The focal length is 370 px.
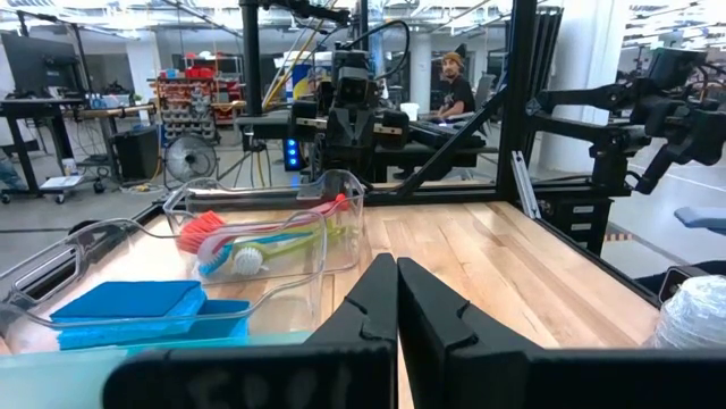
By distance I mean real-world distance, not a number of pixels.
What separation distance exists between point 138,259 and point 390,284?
22.17 inches

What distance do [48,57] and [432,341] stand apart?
4.956m

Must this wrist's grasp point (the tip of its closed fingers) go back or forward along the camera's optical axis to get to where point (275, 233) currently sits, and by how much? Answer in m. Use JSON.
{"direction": "forward", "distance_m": 0.397}

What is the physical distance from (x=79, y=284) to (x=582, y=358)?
0.595 meters

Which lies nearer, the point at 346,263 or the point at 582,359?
the point at 582,359

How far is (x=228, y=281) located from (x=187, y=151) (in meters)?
3.622

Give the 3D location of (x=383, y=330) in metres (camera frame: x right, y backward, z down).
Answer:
(0.003, -0.063, 0.021)

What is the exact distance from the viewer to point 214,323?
32.7 centimetres

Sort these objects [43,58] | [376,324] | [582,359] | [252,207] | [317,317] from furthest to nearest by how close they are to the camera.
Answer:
1. [43,58]
2. [252,207]
3. [317,317]
4. [376,324]
5. [582,359]

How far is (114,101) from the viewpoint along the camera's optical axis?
3898mm

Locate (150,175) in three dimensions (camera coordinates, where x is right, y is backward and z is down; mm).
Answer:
(-2355, -3975, -331)

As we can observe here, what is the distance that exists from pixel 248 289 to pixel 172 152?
373.2cm

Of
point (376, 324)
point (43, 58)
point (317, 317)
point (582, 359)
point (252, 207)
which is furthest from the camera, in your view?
point (43, 58)

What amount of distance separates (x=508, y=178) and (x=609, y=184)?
30.4 centimetres

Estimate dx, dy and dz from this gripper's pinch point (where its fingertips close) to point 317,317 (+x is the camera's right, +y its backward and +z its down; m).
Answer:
(-0.064, -0.289, 0.102)

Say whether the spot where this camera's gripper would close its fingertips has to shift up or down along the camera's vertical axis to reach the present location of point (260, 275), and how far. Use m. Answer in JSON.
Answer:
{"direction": "down", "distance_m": 0.072}

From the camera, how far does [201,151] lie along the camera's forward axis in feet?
12.007

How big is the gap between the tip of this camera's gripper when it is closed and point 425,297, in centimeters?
3.2

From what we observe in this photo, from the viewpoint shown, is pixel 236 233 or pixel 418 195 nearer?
pixel 236 233

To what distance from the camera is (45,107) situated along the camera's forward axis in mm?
3502

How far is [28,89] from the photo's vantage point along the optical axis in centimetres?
340.5

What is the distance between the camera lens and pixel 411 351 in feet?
0.275

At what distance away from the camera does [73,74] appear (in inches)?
150.72

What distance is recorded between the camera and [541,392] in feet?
0.122

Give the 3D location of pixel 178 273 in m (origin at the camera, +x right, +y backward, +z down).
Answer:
(-0.255, -0.495, 0.091)

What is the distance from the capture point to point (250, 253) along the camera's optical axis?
0.487m

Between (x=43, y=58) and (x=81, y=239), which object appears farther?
(x=43, y=58)
